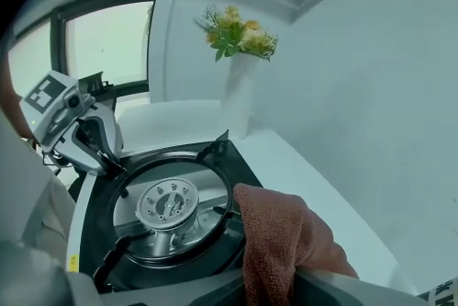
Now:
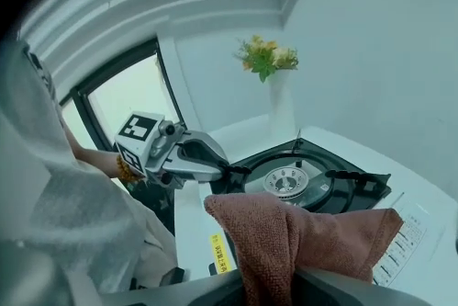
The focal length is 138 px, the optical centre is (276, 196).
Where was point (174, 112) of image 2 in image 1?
[145, 69]
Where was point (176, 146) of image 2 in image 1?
[76, 123]
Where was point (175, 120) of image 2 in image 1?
[142, 79]
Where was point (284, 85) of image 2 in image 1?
[247, 73]
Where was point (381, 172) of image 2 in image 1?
[321, 205]
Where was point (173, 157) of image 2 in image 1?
[67, 137]
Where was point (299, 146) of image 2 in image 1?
[213, 151]
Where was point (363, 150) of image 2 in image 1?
[312, 173]
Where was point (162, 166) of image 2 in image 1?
moved
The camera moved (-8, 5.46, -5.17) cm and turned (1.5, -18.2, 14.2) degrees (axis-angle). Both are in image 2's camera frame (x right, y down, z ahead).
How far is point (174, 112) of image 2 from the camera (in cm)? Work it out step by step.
In image 1: (145, 69)
Lens distortion: too large to triangulate
Depth ≈ 106.4 cm
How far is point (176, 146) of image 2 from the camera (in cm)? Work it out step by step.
In image 1: (76, 123)
Lens distortion: too large to triangulate
Depth ≈ 20.2 cm
